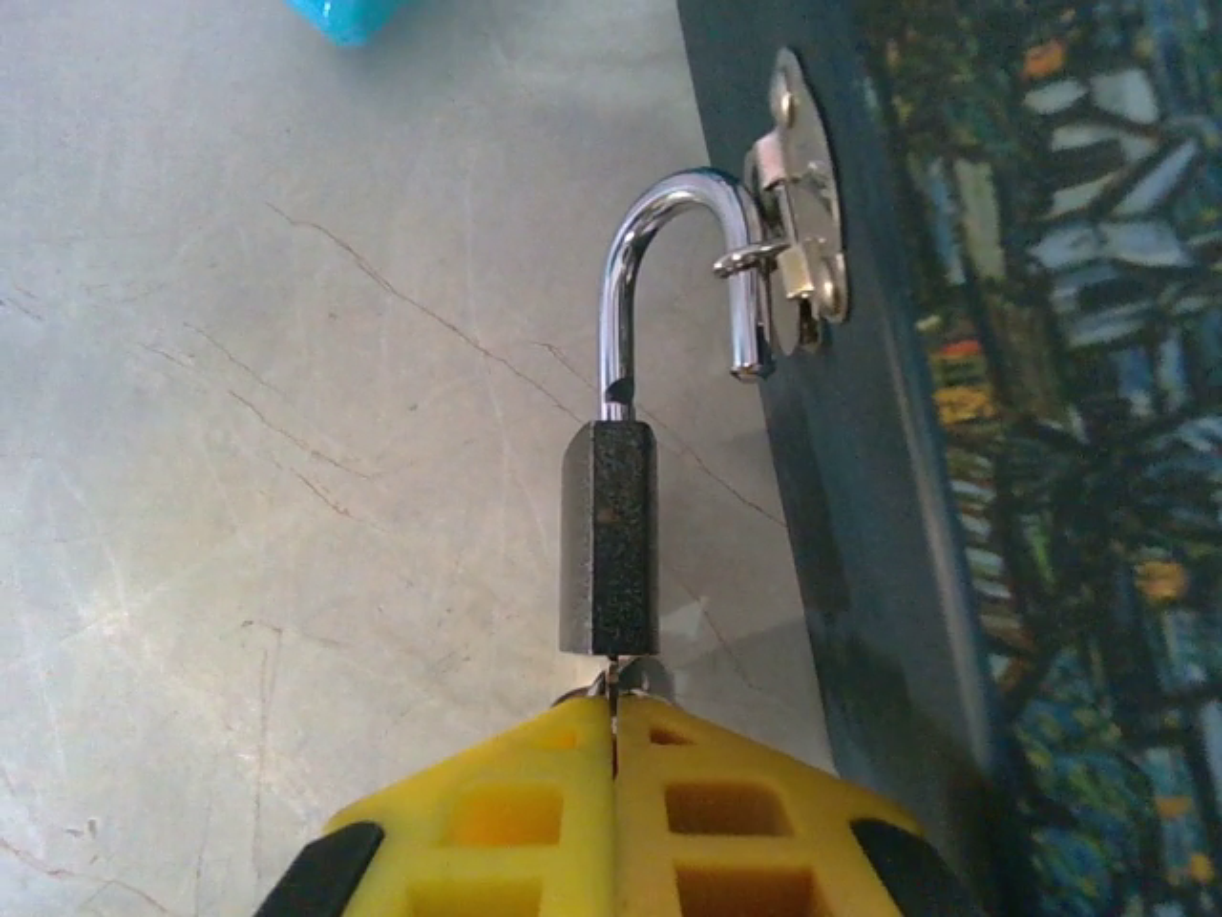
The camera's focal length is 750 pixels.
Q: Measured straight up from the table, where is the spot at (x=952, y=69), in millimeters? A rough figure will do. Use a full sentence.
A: Relative to the table, the height of the spot at (x=952, y=69) is 72 millimetres.
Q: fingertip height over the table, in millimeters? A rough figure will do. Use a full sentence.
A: To bring its tips level with the table, the hand must descend 32 millimetres.
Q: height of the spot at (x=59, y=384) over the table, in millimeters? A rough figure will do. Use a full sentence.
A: The spot at (x=59, y=384) is 0 millimetres above the table.
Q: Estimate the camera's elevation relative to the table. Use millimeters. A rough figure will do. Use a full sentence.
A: The camera is 125 millimetres above the table.
